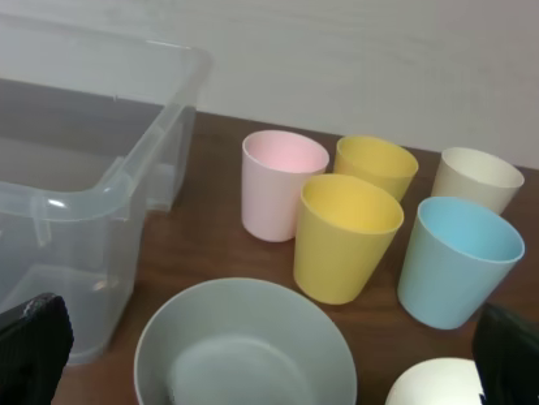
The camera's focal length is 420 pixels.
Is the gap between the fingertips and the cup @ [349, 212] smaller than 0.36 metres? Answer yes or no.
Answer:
yes
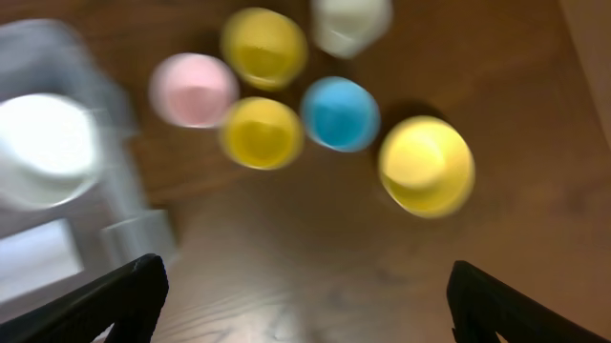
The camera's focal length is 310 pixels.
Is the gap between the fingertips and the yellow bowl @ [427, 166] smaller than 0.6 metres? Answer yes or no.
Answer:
yes
